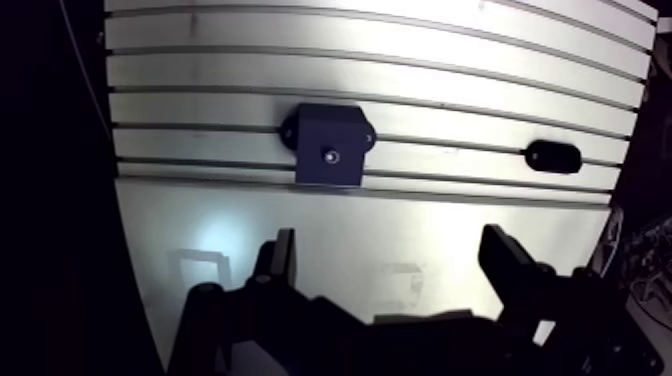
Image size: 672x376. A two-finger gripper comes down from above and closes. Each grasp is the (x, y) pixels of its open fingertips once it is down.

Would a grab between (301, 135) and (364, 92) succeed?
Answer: No

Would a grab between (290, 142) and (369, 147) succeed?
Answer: Yes

